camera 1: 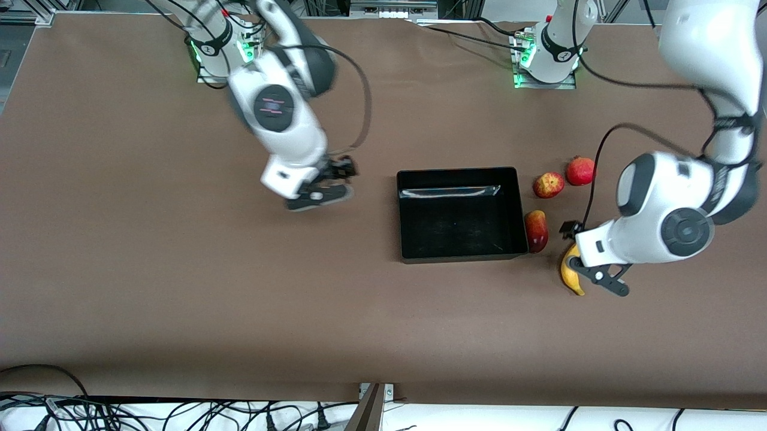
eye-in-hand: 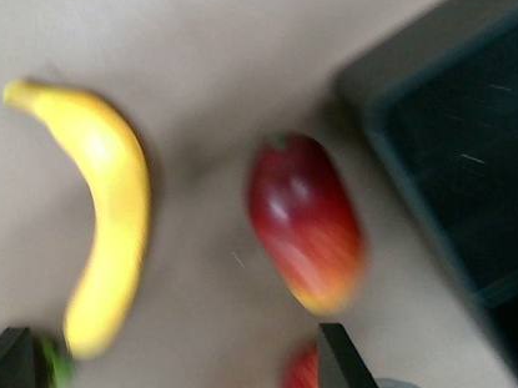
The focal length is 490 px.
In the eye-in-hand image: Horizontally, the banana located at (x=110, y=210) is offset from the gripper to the left.
